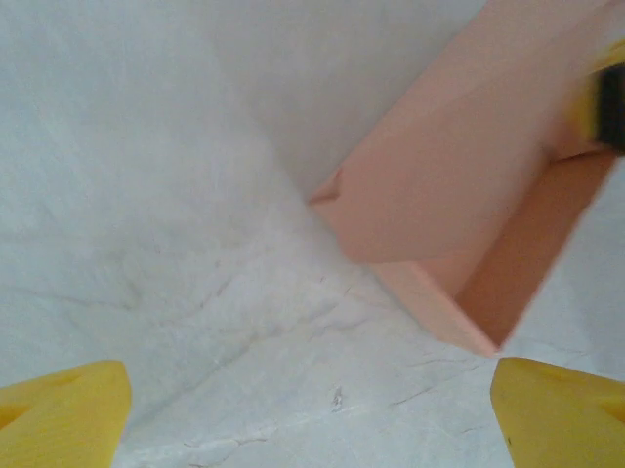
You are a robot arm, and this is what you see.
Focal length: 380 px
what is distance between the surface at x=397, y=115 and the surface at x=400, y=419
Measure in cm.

15.8 cm.

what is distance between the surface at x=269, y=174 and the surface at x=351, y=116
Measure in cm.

5.4 cm.

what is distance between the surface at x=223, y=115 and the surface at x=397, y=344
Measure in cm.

14.2 cm.

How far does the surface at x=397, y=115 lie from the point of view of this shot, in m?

0.195 m.

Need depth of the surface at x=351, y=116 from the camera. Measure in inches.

7.6 in.

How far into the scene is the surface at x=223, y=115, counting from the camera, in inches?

6.6 in.

